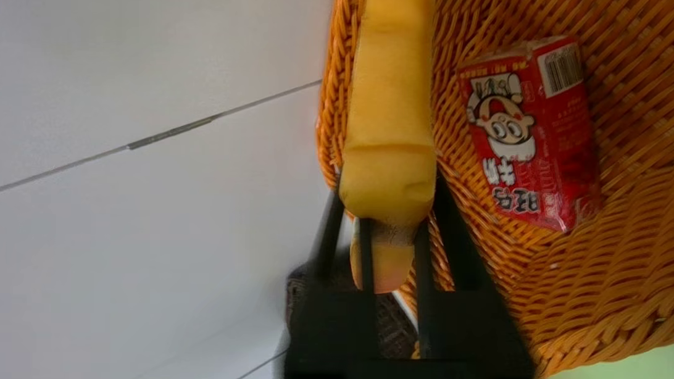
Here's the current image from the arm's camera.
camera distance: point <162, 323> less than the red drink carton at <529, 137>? Nope
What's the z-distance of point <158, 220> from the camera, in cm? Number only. 28.3
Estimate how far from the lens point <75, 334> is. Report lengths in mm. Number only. 352
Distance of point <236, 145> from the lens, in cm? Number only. 26.4
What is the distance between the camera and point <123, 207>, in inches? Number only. 10.0
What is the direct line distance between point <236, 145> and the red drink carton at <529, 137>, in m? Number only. 0.175
